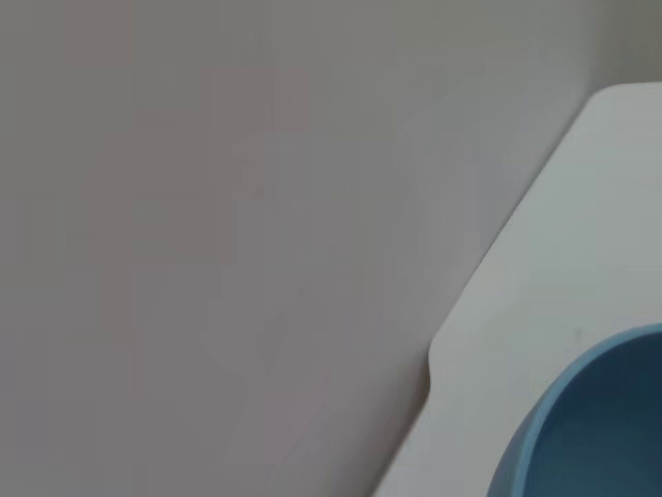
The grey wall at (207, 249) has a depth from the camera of 326 mm.
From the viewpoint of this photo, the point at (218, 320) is 335 mm away.
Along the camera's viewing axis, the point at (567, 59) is 637 mm out.
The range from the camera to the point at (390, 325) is 450 mm.
